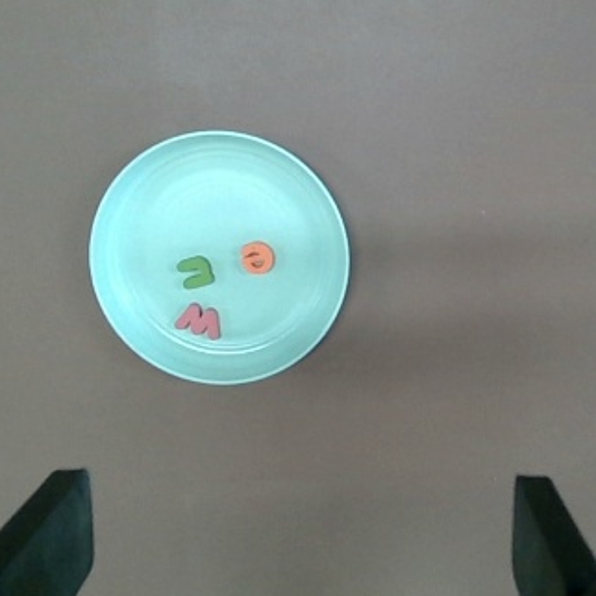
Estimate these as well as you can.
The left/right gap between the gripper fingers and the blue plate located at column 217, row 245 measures 4 inches left.
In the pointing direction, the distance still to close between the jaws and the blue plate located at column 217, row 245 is 16 inches.
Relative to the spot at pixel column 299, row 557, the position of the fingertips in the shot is higher.
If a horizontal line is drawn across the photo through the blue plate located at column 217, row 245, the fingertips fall below it.
